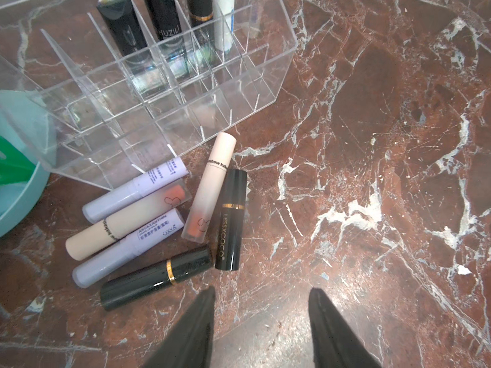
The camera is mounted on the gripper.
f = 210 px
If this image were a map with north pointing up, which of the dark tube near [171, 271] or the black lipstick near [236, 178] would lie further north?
The black lipstick.
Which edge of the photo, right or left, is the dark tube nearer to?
Left.
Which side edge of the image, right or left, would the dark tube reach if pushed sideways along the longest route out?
Right.
